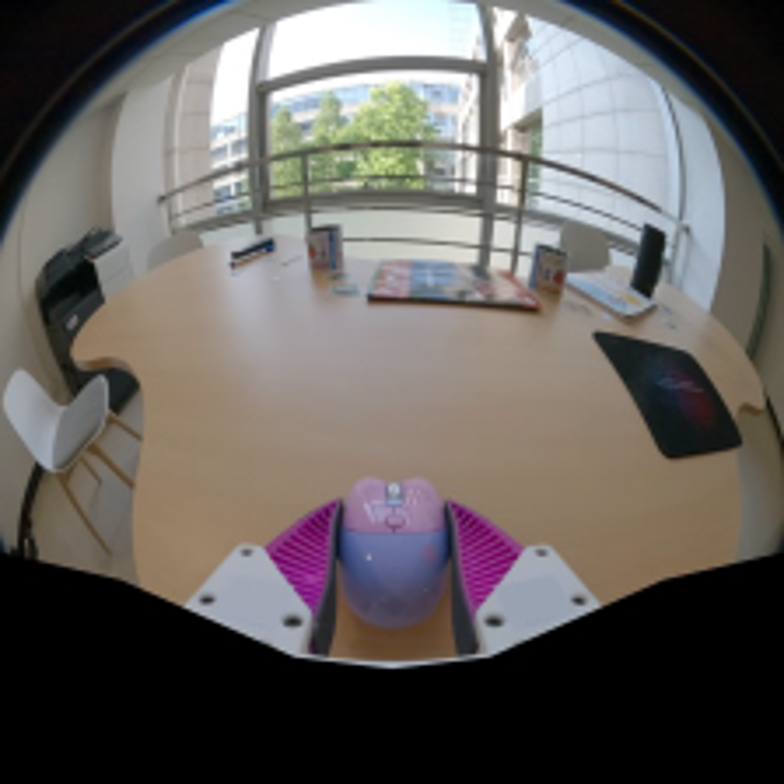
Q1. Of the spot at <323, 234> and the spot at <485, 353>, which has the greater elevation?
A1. spot at <323, 234>

